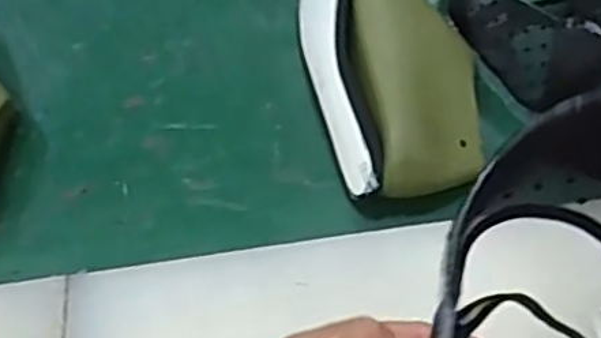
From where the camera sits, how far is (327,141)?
0.63m

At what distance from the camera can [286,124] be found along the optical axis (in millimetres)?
648

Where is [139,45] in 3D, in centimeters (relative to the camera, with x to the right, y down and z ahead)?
(-14.0, -10.8, 71.6)

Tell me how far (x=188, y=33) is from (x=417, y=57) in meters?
0.23

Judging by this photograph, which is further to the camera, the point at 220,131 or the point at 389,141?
the point at 220,131

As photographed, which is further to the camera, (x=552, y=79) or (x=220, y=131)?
(x=220, y=131)

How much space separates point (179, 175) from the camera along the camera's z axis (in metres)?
0.64

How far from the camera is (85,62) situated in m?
0.71

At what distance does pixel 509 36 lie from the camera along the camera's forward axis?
608 mm

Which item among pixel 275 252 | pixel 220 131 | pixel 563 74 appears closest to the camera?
pixel 275 252

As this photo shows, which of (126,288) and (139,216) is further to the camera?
(139,216)

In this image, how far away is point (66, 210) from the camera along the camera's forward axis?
2.061ft

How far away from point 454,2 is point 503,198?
1.254 feet

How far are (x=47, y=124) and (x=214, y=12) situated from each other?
0.18m

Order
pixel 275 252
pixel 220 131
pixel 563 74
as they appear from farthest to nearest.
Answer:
pixel 220 131 → pixel 563 74 → pixel 275 252

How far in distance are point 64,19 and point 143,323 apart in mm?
342

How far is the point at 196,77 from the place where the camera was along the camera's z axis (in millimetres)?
692

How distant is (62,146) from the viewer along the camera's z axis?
66.6 centimetres

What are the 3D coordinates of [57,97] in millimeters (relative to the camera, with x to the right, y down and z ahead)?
(-205, -60, 694)

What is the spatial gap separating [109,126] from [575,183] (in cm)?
45.8

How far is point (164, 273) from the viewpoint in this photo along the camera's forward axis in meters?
0.54

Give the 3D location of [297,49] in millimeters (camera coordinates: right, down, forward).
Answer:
(-1, -103, 688)

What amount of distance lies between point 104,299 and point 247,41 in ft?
0.93
